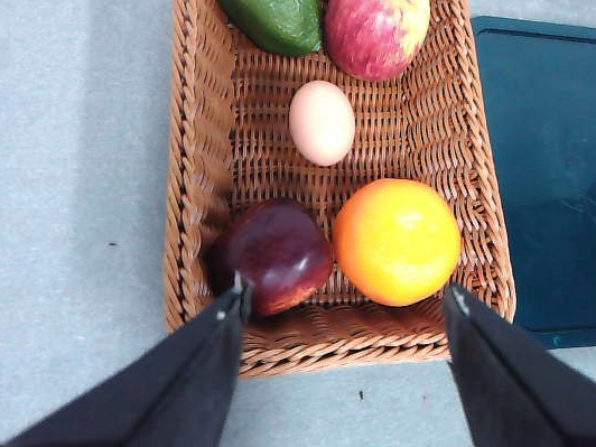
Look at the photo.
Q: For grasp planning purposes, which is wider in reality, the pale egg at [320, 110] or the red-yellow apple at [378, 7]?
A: red-yellow apple
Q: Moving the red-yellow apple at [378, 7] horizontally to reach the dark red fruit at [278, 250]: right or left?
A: left
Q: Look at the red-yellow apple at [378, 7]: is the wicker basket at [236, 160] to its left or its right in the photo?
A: left
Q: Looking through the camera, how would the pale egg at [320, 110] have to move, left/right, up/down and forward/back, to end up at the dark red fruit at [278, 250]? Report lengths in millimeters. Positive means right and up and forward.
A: [-19, -82, -55]
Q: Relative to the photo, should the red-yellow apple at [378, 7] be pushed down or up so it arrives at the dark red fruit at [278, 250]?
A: down
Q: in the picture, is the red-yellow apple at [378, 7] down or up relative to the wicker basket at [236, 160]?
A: up
